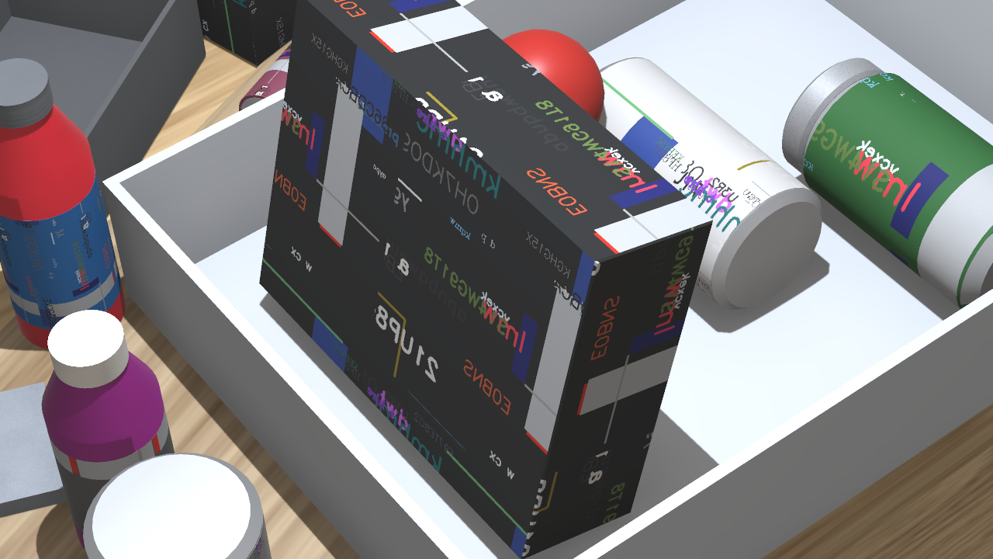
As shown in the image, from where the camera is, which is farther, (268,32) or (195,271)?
(268,32)

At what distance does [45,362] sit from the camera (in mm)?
1059

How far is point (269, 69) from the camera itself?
1.147m

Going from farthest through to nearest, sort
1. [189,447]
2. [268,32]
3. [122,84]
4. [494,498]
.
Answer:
[268,32] → [122,84] → [189,447] → [494,498]

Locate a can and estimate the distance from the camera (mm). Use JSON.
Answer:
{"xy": [718, 181], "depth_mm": 1027}

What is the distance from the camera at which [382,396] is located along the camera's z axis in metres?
1.002

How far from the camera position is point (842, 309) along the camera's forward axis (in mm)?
1059

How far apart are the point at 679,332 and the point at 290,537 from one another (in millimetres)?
196

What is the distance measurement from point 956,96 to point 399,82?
352 millimetres

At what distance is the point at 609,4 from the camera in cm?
117.3

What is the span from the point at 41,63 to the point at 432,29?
0.315 m

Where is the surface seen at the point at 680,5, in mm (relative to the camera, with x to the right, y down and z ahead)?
(97, -144, 1209)

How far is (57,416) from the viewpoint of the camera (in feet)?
3.017

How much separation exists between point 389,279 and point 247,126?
5.22 inches

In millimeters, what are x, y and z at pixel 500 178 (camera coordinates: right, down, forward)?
(2, -39, 887)

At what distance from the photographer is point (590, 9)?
1.166 meters

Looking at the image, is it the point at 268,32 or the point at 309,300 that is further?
the point at 268,32

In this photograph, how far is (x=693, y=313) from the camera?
1060 mm
